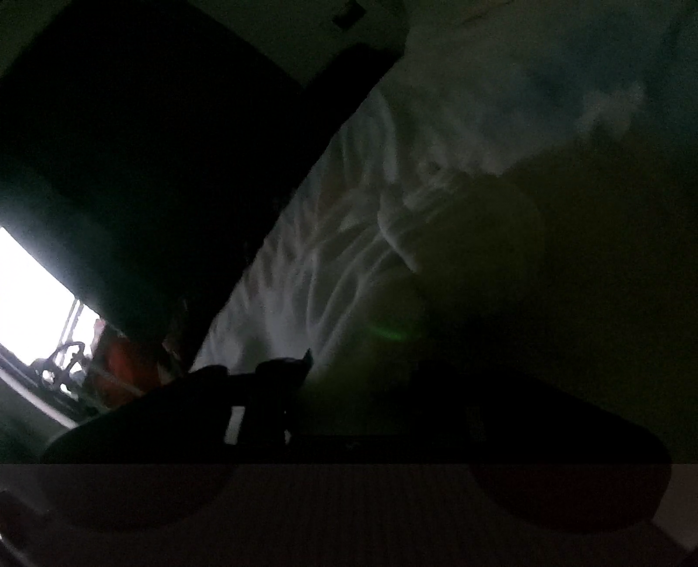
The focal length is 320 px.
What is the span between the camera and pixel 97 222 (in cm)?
107.2

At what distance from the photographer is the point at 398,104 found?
40.9cm

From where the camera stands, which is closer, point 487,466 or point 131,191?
point 487,466

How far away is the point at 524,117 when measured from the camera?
197 millimetres

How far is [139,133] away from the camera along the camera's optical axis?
1.07 meters

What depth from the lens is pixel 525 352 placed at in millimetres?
124

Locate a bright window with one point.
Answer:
(26, 297)

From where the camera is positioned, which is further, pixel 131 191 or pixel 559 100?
pixel 131 191

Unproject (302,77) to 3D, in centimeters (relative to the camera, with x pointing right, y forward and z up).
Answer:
(-24.8, 126.4, 90.9)

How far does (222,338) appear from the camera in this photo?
425 mm

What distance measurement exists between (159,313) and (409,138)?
135.5 cm

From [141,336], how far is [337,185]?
1.20m

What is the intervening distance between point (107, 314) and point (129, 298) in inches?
6.01

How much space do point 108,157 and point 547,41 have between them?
5.072ft

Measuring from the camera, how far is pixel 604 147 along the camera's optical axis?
130 millimetres

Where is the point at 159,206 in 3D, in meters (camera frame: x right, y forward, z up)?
(-0.853, 1.183, 0.304)

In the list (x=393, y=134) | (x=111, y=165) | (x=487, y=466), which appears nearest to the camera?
(x=487, y=466)

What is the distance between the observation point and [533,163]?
0.17m
